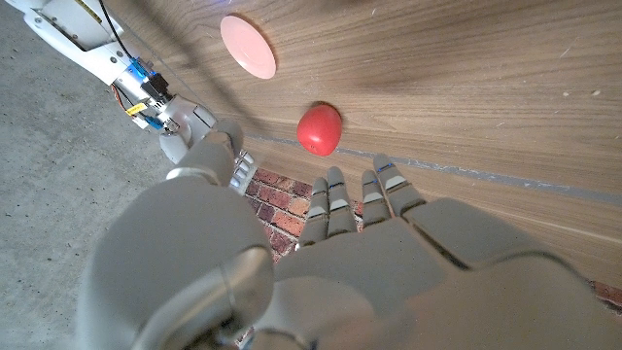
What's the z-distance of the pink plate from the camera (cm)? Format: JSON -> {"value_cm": 33.6}
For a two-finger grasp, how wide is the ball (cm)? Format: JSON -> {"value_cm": 7.1}
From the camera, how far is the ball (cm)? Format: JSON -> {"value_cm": 34.2}
